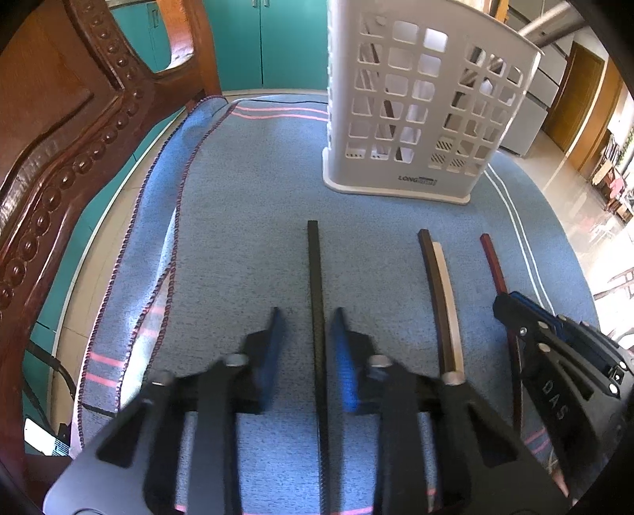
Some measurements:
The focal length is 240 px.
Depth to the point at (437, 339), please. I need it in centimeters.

roughly 11.9 cm

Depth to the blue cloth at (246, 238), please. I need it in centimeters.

roughly 14.9 cm

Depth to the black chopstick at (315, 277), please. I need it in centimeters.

roughly 13.7 cm

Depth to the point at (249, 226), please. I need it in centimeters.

roughly 15.3 cm

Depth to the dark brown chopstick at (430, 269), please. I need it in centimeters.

roughly 14.0 cm

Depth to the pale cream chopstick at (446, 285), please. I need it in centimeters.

roughly 13.4 cm

